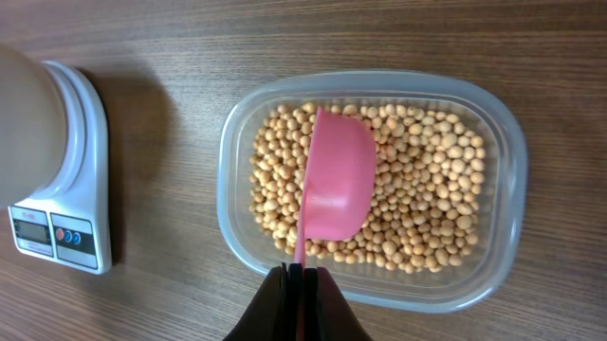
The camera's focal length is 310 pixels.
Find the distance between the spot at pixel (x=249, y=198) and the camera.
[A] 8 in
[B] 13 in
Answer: [A] 8 in
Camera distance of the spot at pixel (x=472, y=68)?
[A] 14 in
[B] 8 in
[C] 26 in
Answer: [B] 8 in
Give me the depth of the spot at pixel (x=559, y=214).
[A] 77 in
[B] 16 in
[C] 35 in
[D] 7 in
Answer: [D] 7 in
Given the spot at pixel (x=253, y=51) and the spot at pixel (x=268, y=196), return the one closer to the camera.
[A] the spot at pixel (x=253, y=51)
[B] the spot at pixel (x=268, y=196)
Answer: [B] the spot at pixel (x=268, y=196)
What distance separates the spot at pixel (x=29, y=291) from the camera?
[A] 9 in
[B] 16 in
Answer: [B] 16 in
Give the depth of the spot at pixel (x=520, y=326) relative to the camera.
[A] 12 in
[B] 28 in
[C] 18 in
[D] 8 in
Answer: [D] 8 in
